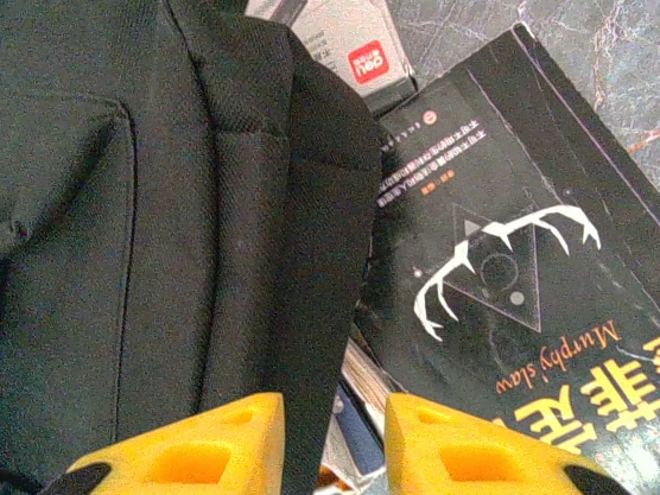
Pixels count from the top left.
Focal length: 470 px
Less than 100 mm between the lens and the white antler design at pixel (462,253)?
no
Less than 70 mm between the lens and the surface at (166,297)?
no
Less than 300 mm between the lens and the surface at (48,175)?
yes
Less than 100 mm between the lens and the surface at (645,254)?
no
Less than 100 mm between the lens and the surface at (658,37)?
no
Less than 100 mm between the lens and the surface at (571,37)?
no
